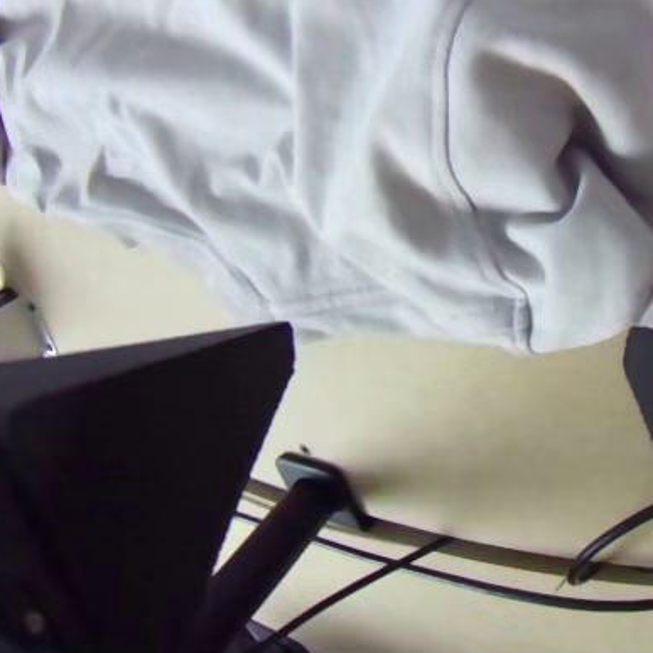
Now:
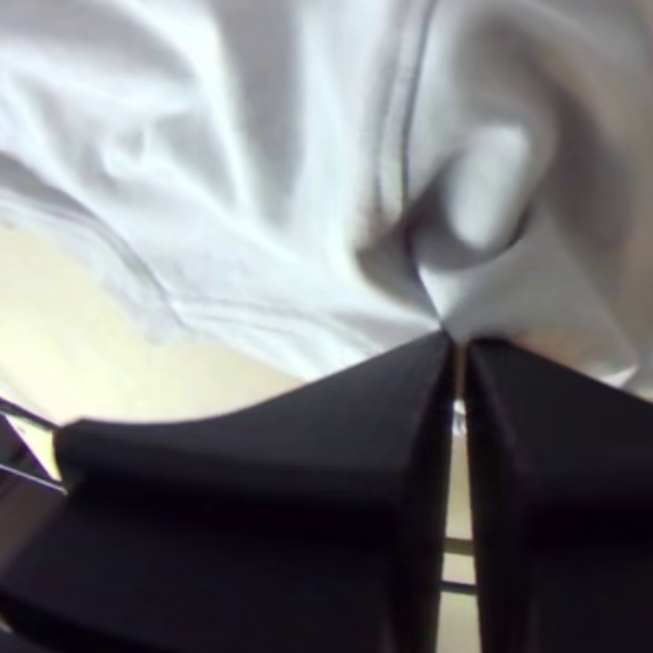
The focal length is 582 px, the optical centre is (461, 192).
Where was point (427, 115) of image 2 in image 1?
[466, 116]
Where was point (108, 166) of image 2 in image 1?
[215, 189]
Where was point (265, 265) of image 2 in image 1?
[347, 262]
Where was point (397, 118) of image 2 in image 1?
[443, 121]
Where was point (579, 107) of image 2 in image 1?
[590, 101]
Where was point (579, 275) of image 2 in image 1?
[604, 252]
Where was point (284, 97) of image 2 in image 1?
[358, 112]
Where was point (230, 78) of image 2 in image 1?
[314, 98]
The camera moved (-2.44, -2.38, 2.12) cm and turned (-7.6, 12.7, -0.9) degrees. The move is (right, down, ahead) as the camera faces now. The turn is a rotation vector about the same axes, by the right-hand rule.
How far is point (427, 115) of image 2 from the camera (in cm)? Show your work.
Match in image 1: (466, 116)
Lens distortion: small
Without the rotation = (466, 116) rotated by (7.6, -12.7, 0.9) degrees = (335, 32)
Disparity in x = 335 - 427 = -92 px
Pixels from centre = 335 - 461 = -126 px
Depth = (focal length * move right - pixels from centre * move ahead) / disparity = (582 * (-2.44) - (-126) * 2.12) / (-92) = (-1420.08 - (-267.12)) / (-92) = -1152.96 / (-92) = 12.5 cm
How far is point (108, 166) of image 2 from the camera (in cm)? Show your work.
Match in image 1: (215, 189)
Lens distortion: too large to triangulate
Estimated depth ≈ 16.0 cm
